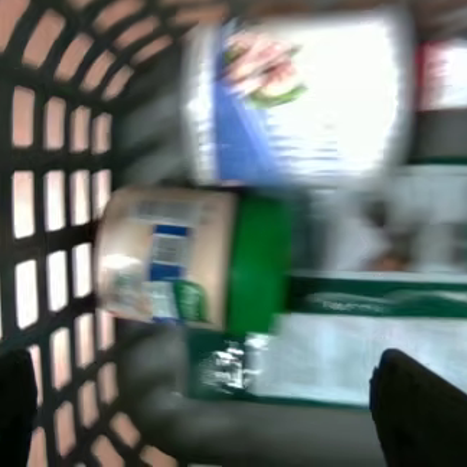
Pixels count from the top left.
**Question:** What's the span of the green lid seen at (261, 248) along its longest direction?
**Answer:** 0.060 m.

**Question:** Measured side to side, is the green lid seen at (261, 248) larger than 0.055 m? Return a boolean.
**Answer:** false

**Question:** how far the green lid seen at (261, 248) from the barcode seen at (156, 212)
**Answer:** Best guess: 0.049 m.

